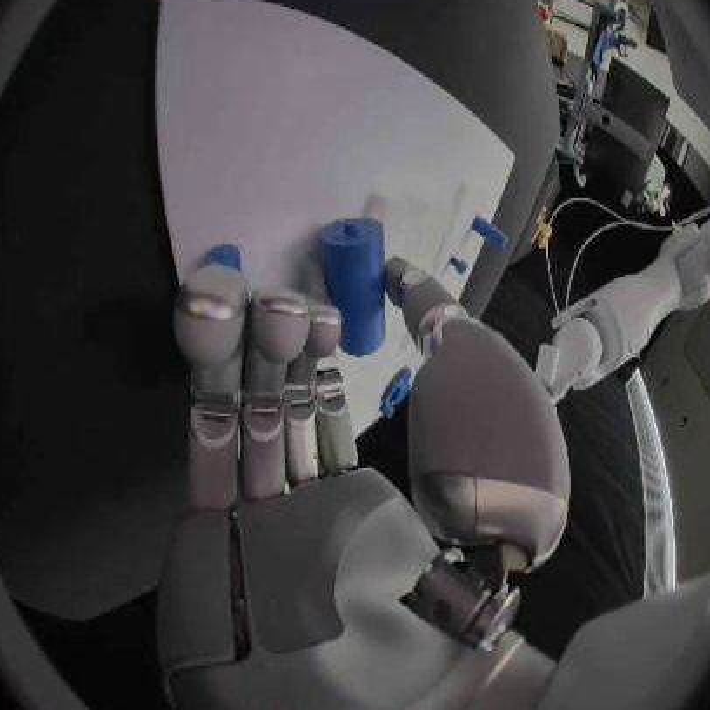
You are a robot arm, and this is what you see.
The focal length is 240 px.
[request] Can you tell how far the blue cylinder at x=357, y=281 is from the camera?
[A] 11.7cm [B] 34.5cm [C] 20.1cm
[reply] [A] 11.7cm
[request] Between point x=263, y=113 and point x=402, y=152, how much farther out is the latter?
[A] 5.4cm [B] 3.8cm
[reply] [A] 5.4cm
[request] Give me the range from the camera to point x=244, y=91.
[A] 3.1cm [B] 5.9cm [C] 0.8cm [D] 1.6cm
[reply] [B] 5.9cm
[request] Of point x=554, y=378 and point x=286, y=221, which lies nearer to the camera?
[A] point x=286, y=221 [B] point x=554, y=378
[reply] [A] point x=286, y=221
